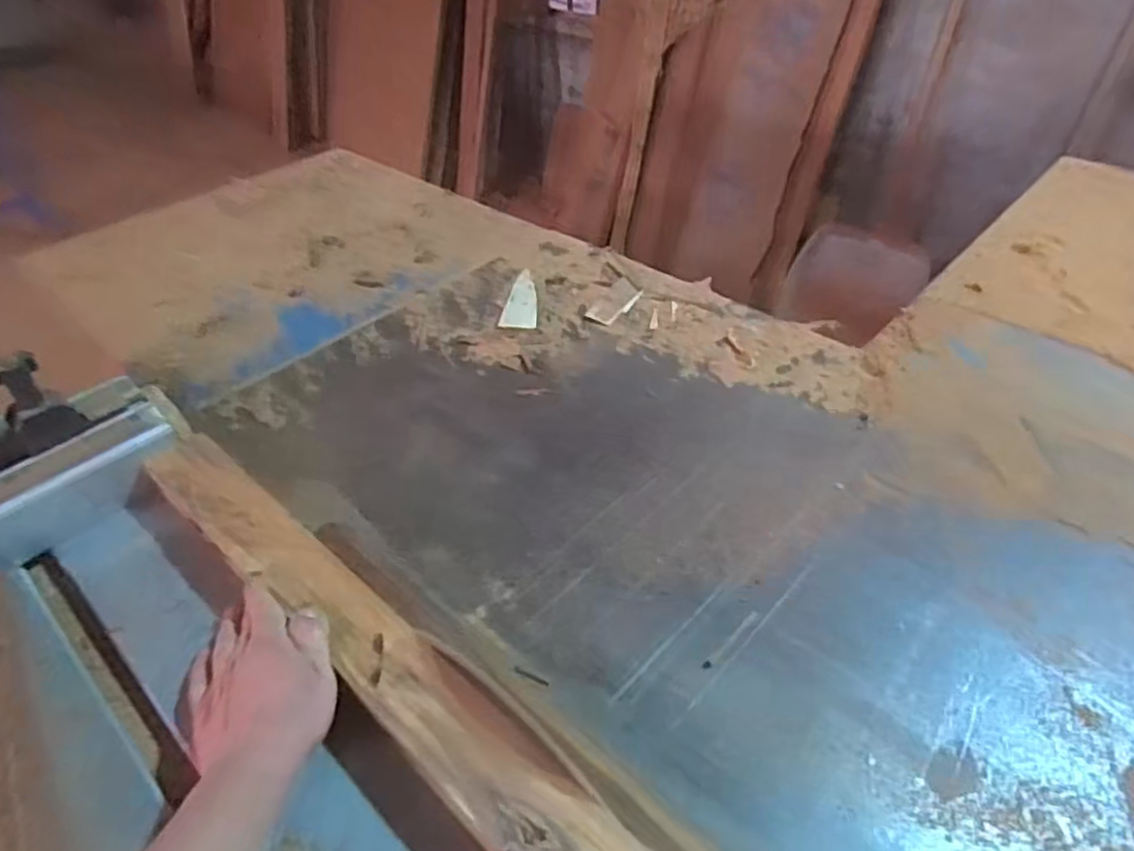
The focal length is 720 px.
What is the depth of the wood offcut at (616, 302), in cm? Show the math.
Edges: (594, 322), (634, 285)
True size ≈ 6.5 cm
Apparent size = sqrt((634 - 594)^2 + (322 - 285)^2) = 54 px
Depth = focal length * true size / apparent size = 720 * 6.5 / 54 = 86.7 cm
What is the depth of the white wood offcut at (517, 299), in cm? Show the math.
Edges: (525, 269), (521, 329)
True size ≈ 7.4 cm
Apparent size = sqrt((525 - 521)^2 + (329 - 269)^2) = 60 px
Depth = focal length * true size / apparent size = 720 * 7.4 / 60 = 88.8 cm
